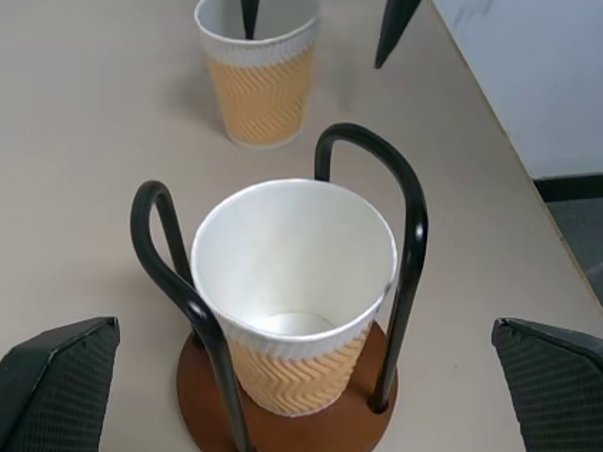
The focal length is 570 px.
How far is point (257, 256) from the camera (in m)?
0.24
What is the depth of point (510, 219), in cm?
32.5
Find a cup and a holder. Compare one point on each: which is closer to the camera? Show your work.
Cup: pixel (263, 75), depth ≈ 32.0 cm
Holder: pixel (266, 448), depth ≈ 24.9 cm
Comparison: 24.9 < 32.0
Answer: holder
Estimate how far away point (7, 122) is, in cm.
40.8
